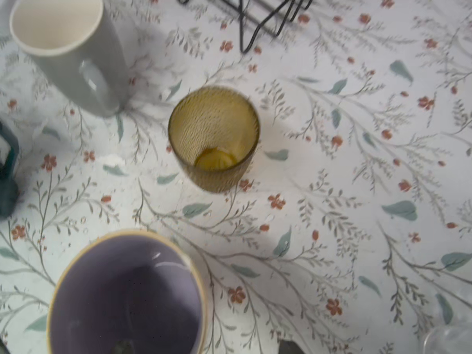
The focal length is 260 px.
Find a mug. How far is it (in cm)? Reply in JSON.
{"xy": [61, 24], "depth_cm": 25.1}
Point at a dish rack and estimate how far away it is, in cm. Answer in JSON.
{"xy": [267, 1], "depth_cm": 35.0}
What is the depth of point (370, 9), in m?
0.33
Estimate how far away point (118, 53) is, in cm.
25.9
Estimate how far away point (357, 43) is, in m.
0.32
